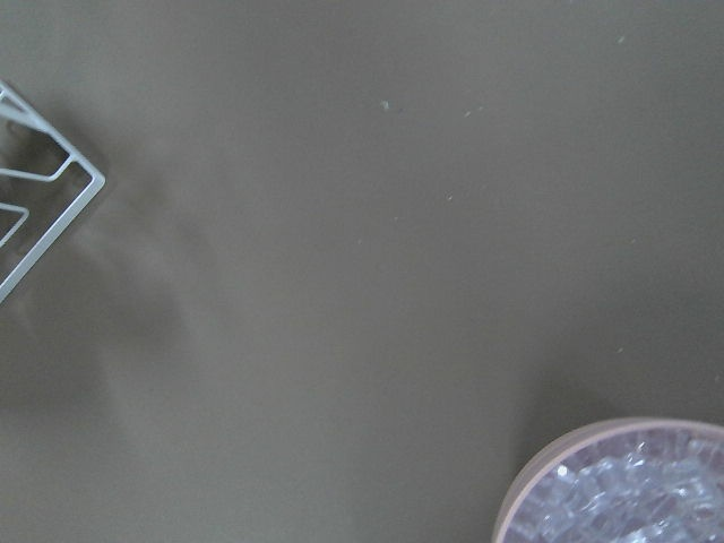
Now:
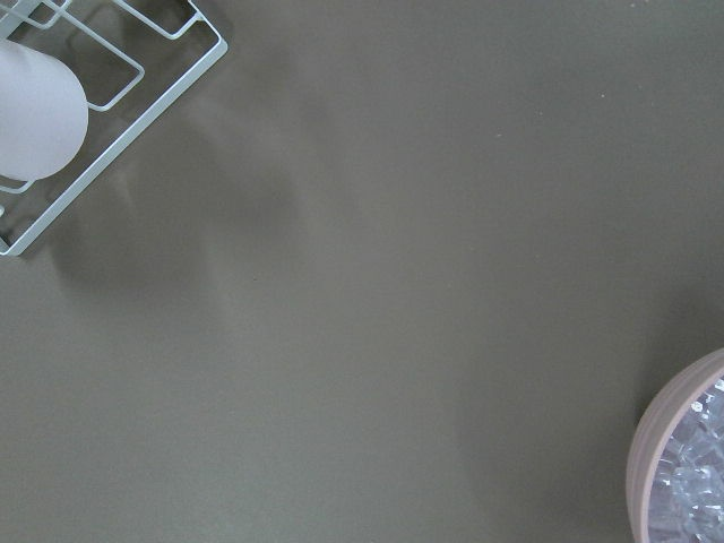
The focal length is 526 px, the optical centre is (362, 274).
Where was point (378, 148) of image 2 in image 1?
[250, 261]
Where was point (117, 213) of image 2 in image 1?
[18, 340]
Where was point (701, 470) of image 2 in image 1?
out of view
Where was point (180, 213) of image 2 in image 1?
[75, 336]
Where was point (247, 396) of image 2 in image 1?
[152, 502]
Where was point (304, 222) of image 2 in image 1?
[189, 335]
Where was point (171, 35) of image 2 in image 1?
[49, 177]
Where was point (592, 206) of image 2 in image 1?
[449, 299]
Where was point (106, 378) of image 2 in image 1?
[22, 495]
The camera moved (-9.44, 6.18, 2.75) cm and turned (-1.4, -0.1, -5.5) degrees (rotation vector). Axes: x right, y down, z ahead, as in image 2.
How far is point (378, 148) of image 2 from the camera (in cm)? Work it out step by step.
Match in image 1: (250, 261)
Lens distortion: small
Without the rotation = (250, 261) rotated by (1.4, 0.1, 5.5) degrees = (253, 238)
Disparity in x = 253 − 378 = -125 px
Pixels from centre = 253 − 362 = -109 px
Depth = (focal length × move right − pixels from centre × move ahead) / disparity = (526 × (-9.44) − (-109) × 2.75) / (-125) = (-4965.44 − (-299.75)) / (-125) = -4665.69 / (-125) = 37.3 cm
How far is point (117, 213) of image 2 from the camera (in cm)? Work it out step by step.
Match in image 1: (18, 340)
Lens distortion: small
Without the rotation = (18, 340) rotated by (1.4, 0.1, 5.5) degrees = (16, 294)
Disparity in x = 16 − 117 = -101 px
Pixels from centre = 16 − 362 = -346 px
Depth = (focal length × move right − pixels from centre × move ahead) / disparity = (526 × (-9.44) − (-346) × 2.75) / (-101) = (-4965.44 − (-951.5)) / (-101) = -4013.94 / (-101) = 39.7 cm
